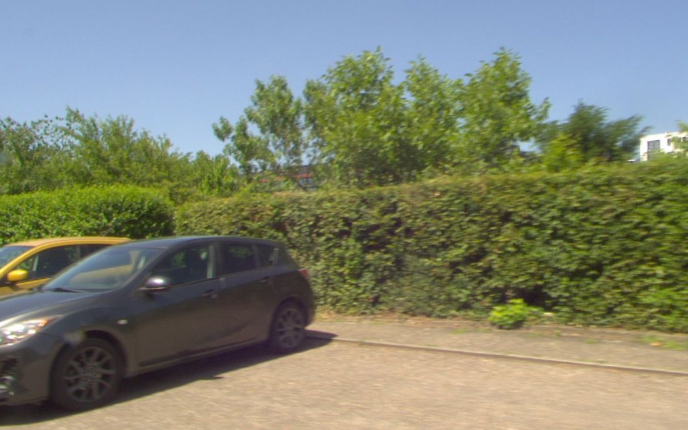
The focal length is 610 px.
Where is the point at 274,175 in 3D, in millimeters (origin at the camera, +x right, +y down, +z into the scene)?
(-1373, -753, 12383)

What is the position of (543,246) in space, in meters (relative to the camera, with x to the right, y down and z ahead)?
(2.74, 0.42, 8.20)

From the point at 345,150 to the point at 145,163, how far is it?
41.7ft

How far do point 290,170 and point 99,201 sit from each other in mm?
4563

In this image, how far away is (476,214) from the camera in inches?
344

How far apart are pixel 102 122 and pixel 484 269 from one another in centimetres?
1784

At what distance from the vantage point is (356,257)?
33.0 feet

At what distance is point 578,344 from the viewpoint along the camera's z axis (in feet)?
23.6

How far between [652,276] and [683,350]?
3.47 feet

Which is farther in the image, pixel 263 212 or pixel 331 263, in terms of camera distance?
pixel 263 212

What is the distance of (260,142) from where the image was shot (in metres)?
13.0

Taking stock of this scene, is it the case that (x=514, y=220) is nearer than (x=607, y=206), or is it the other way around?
(x=607, y=206)

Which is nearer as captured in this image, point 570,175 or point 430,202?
point 570,175

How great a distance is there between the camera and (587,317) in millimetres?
7787

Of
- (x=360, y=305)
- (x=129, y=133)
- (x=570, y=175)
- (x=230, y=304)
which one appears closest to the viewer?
(x=230, y=304)

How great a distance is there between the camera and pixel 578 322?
7.80 meters

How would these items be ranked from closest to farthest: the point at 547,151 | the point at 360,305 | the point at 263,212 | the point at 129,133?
the point at 547,151
the point at 360,305
the point at 263,212
the point at 129,133

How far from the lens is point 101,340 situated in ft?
18.3

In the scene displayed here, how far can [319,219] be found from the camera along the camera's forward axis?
10.7 meters

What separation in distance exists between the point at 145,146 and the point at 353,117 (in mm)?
12529

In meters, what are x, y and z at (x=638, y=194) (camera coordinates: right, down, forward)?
(3.69, -0.24, 7.41)

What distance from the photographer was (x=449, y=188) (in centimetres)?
896

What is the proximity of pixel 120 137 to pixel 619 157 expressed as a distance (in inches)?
675
